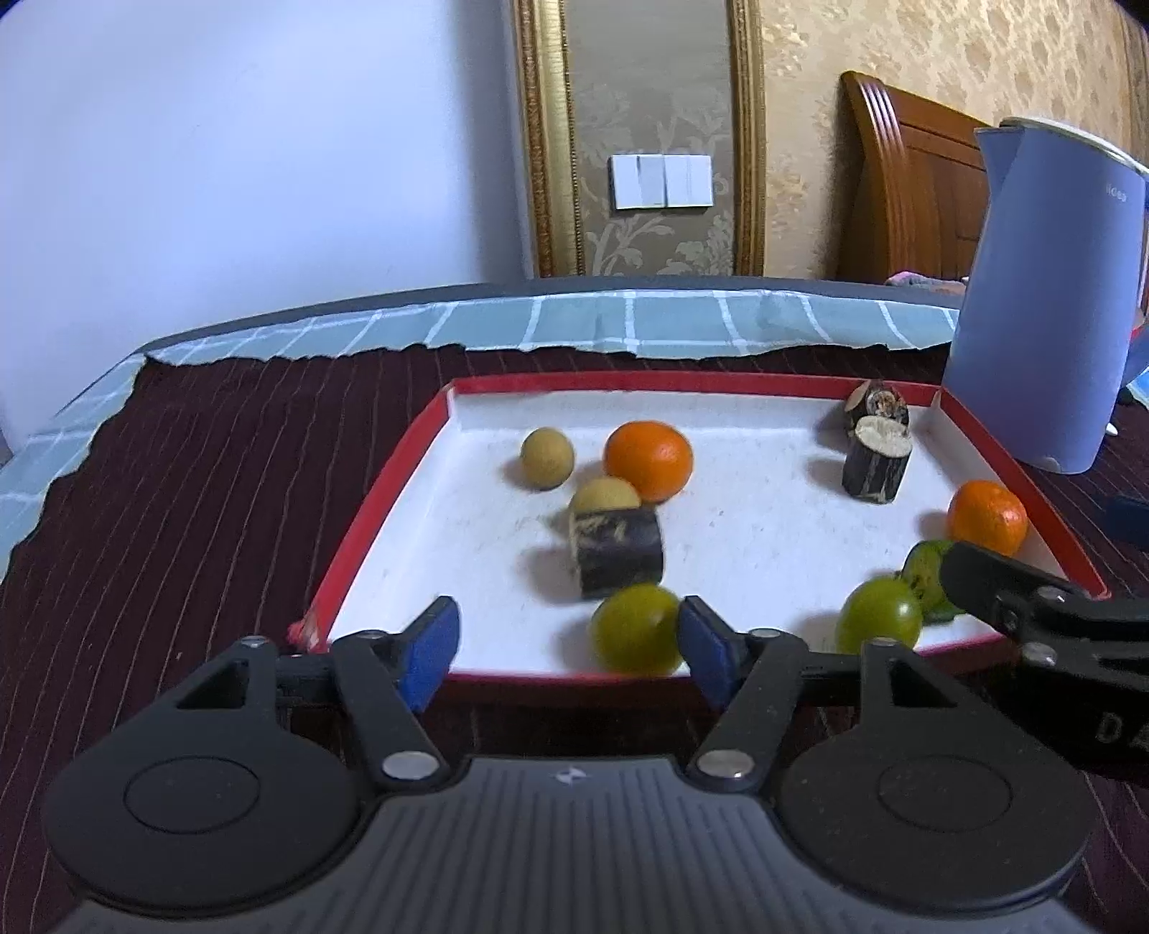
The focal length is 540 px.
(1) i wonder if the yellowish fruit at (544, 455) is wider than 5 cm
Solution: no
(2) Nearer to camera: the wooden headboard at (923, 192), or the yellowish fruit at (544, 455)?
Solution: I'd say the yellowish fruit.
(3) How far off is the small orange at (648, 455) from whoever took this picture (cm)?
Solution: The camera is 24.7 cm from the small orange at (648, 455).
